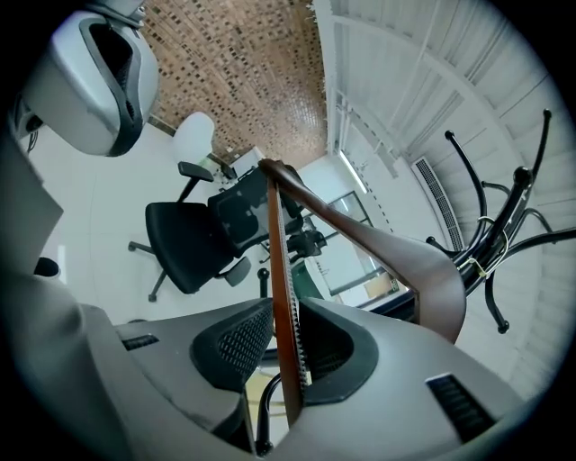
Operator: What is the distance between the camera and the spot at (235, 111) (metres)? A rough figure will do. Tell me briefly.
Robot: Roughly 2.1 m from the viewpoint.
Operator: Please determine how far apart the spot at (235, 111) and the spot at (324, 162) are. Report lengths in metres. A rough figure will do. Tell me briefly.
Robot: 4.4 m or so.
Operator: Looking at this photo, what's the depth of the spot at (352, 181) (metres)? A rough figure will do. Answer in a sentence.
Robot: Its depth is about 5.3 m.
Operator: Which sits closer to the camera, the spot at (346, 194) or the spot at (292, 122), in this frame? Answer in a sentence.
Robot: The spot at (292, 122) is in front.
